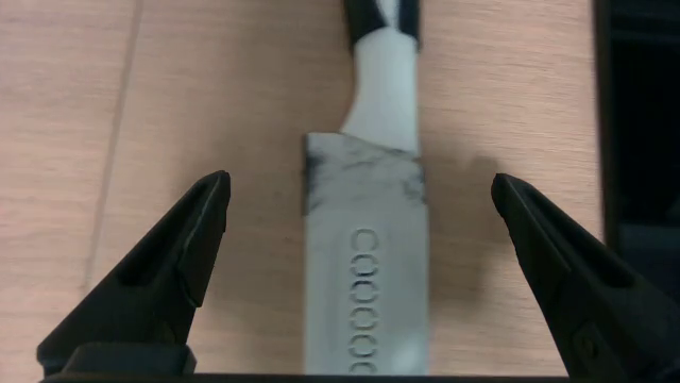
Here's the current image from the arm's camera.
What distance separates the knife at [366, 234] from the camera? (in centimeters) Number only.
12.2
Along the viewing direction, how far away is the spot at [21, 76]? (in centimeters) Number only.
13.8
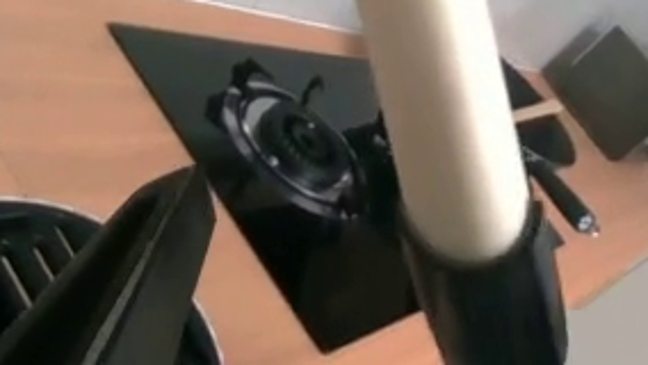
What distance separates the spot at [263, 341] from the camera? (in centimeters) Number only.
64.1
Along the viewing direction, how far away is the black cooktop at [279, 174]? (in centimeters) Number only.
81.2
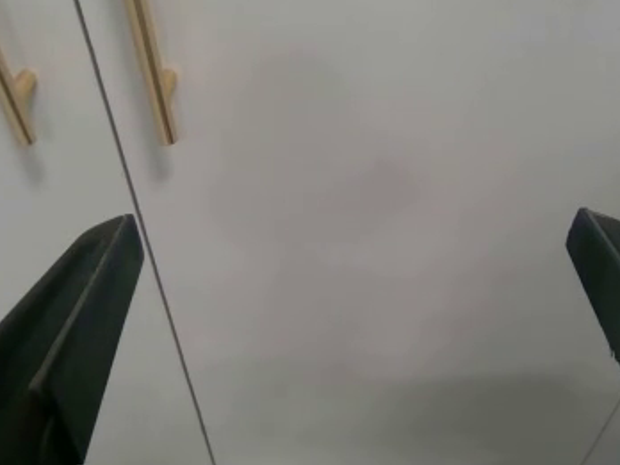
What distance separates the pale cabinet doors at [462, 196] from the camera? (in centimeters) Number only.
34.4
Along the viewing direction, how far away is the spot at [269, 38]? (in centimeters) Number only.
27.7
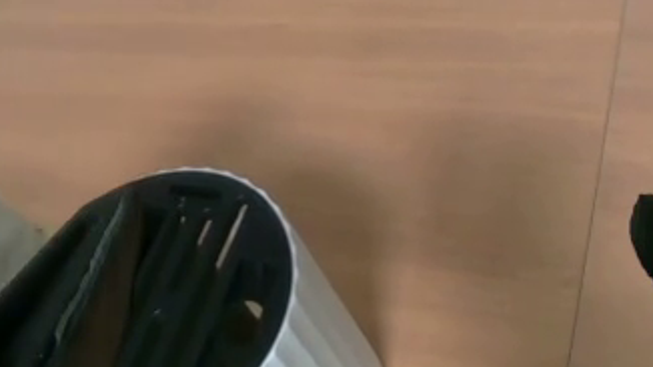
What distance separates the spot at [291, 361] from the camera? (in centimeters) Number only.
28.6
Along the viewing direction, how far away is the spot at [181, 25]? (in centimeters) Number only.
79.7
